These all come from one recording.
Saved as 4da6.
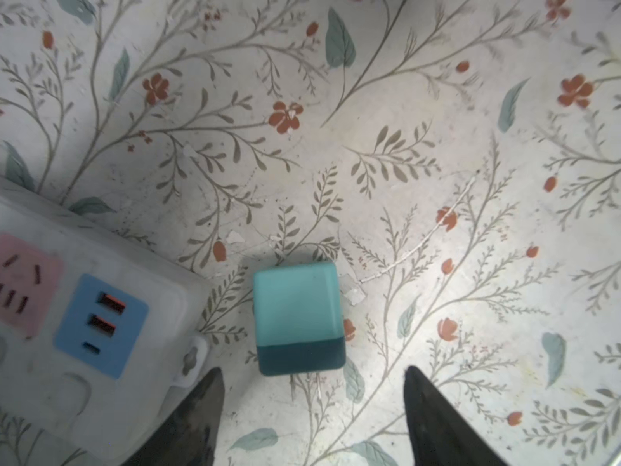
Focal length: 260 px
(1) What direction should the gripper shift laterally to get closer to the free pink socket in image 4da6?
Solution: left
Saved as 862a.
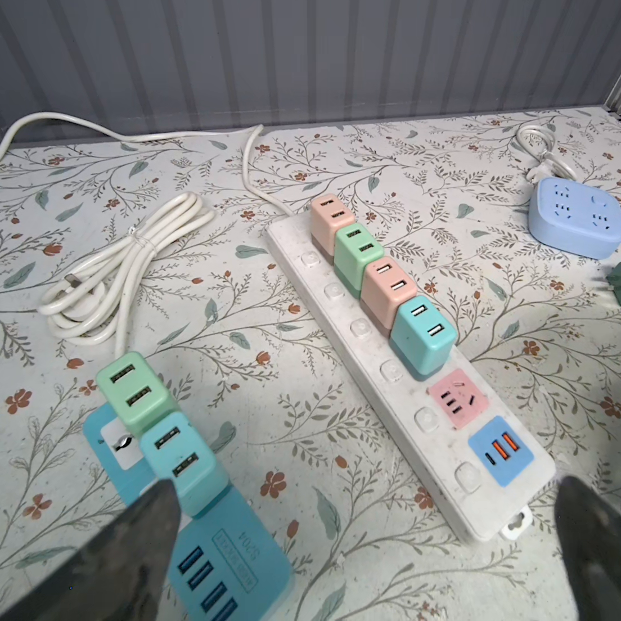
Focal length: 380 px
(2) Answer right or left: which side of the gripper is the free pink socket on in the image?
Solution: right
